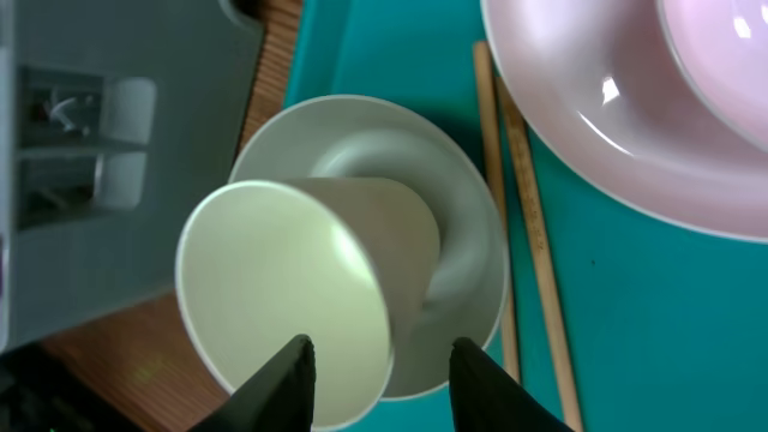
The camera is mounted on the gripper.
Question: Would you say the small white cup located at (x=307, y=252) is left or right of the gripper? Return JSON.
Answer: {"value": "left"}

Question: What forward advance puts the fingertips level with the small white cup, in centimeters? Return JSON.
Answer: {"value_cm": 6.1}

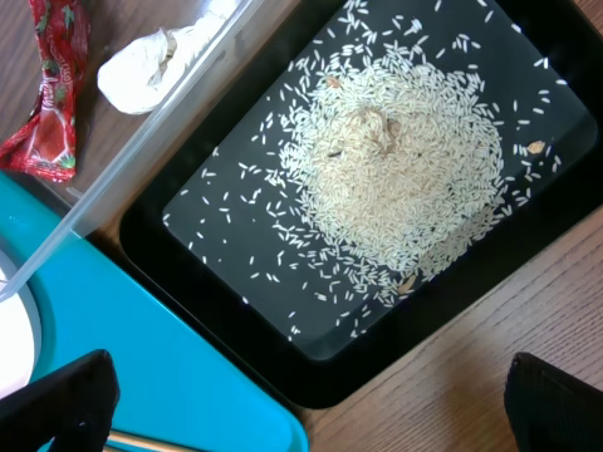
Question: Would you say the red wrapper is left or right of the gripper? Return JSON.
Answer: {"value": "left"}

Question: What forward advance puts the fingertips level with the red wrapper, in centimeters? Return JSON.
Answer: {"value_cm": 19.6}

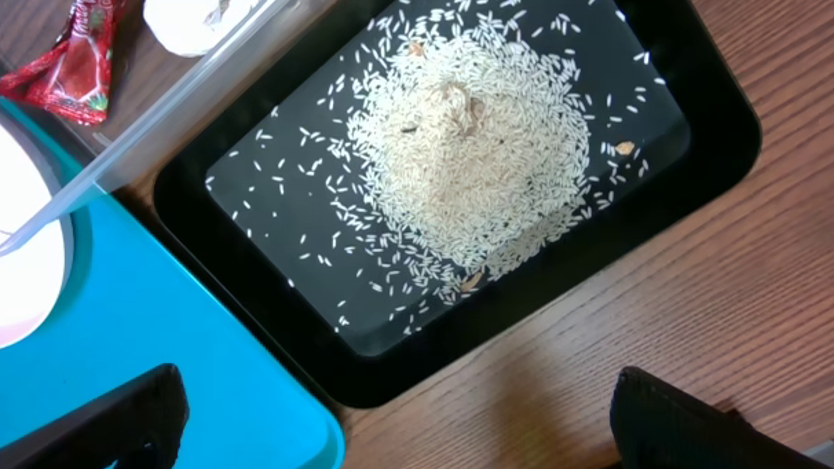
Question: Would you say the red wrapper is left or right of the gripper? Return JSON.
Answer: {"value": "left"}

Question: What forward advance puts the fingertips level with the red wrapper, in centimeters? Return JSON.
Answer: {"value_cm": 18.8}

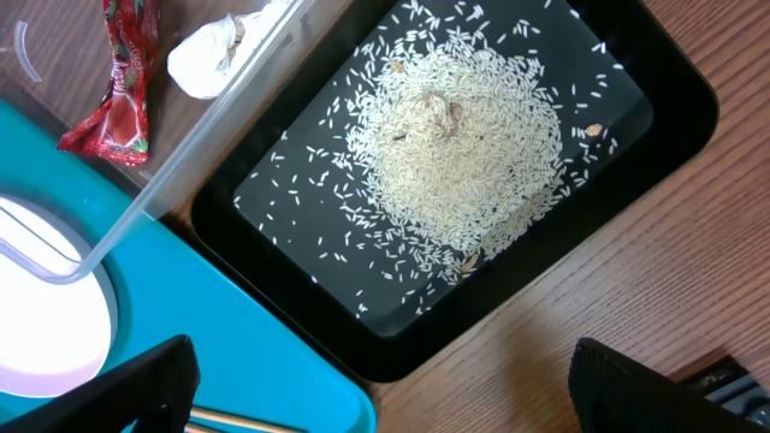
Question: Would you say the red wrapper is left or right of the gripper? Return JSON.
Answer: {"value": "left"}

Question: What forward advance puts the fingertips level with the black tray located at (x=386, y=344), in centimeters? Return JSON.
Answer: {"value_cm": 16.6}

